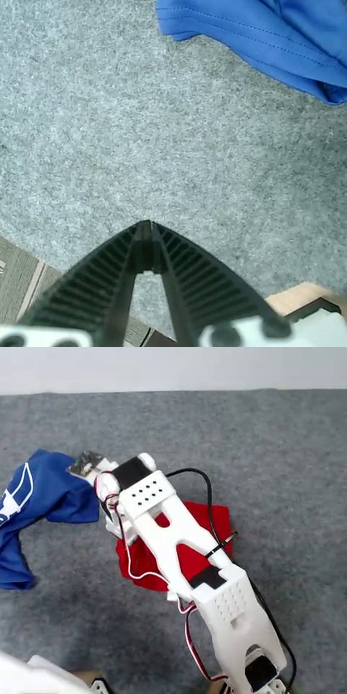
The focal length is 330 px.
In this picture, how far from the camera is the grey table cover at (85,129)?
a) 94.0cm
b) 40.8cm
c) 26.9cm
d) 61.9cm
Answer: c)
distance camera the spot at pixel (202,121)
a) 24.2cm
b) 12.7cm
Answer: a)
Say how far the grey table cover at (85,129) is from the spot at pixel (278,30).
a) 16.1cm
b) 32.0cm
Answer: a)
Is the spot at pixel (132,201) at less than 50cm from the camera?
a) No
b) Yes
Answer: b)
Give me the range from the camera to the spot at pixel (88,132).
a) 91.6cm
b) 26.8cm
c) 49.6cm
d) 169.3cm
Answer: b)
